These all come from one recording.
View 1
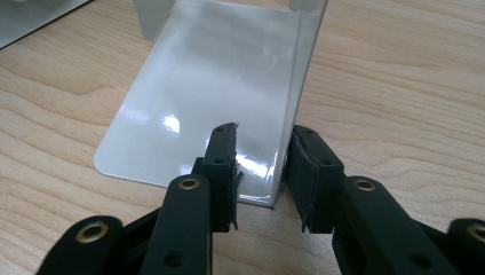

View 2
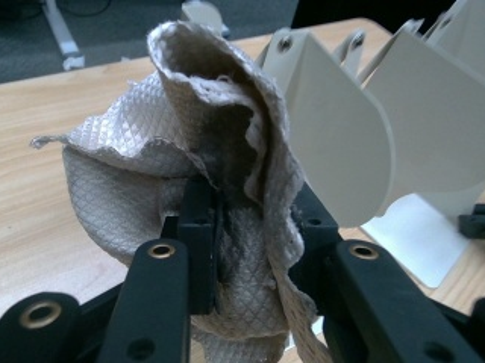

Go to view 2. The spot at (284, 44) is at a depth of 193 mm.
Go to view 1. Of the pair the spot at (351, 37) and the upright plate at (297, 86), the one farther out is the spot at (351, 37).
